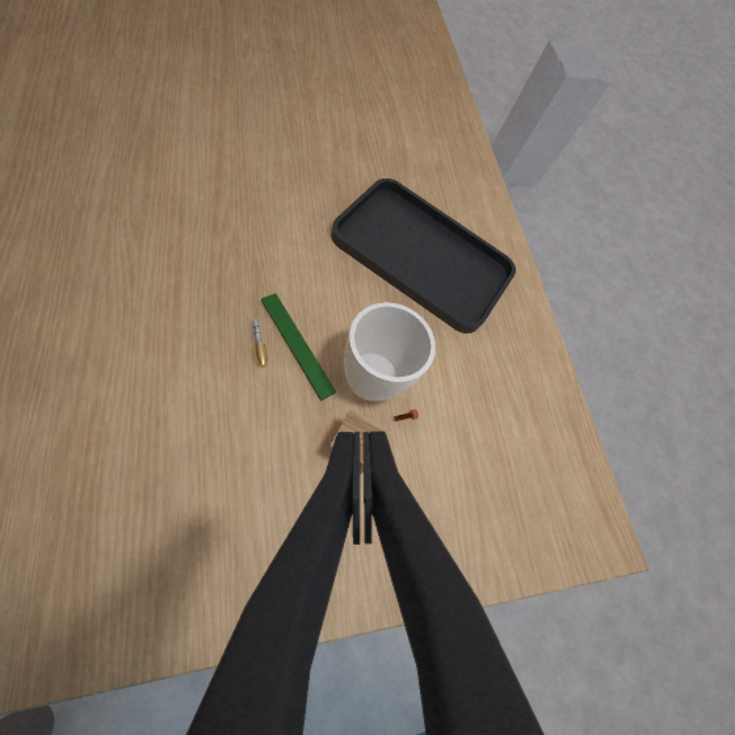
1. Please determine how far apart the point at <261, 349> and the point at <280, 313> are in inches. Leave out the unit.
2.0
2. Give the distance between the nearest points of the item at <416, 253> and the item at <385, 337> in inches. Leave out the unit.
3.2
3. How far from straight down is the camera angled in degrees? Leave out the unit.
27
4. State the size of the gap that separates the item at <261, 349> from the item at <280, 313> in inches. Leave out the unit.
0.6
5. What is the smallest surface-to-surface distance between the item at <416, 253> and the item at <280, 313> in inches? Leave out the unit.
4.2
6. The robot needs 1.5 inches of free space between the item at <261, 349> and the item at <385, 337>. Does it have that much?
Yes.
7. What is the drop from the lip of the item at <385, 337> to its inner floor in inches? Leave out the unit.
3.1
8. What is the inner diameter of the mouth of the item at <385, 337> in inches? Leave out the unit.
2.8
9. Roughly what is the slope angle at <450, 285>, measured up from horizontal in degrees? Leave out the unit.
0
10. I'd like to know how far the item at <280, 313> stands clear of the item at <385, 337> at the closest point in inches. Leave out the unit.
0.6
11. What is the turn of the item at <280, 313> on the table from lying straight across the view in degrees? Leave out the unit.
57
